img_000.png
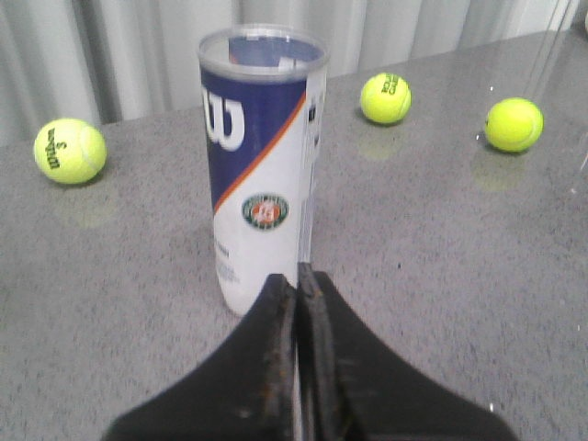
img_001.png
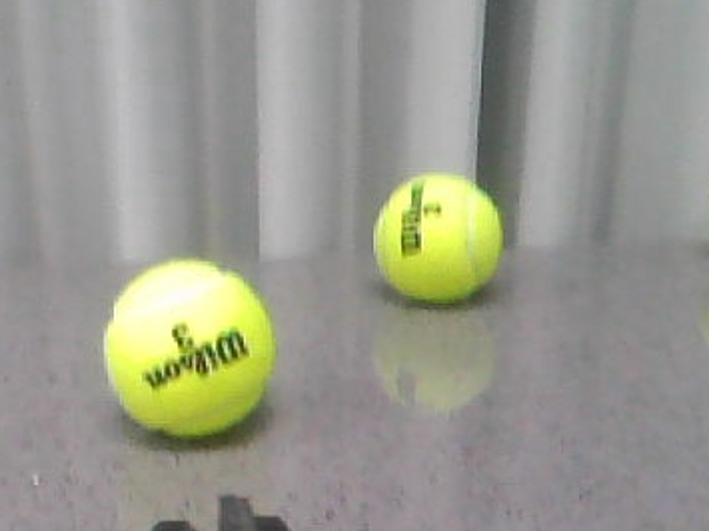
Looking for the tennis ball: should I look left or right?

left

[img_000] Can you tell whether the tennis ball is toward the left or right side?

right

